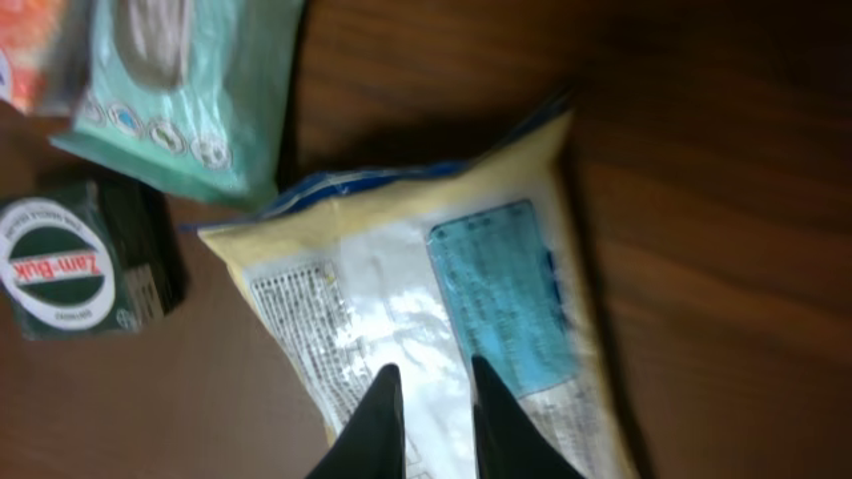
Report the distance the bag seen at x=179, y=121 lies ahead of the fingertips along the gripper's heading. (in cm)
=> 6.8
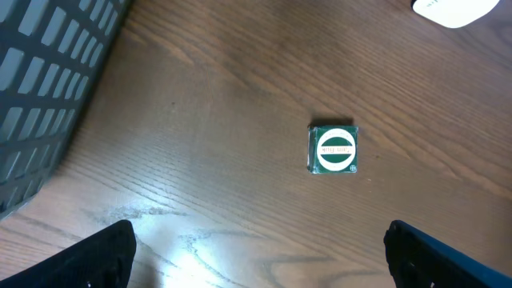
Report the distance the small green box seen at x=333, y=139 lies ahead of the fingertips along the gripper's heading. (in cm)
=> 24.0
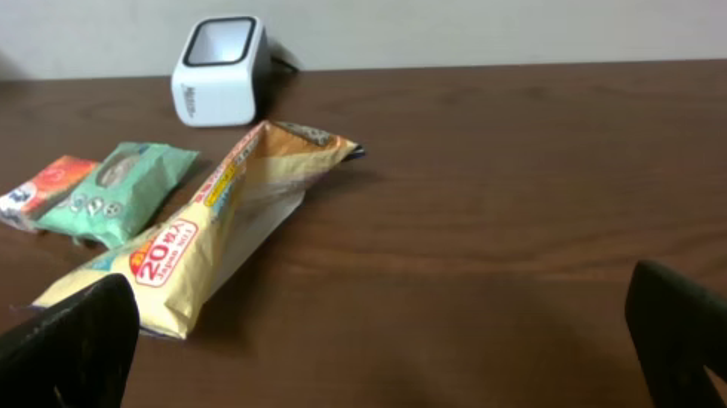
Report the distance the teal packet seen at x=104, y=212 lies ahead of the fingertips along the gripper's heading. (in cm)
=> 22.8
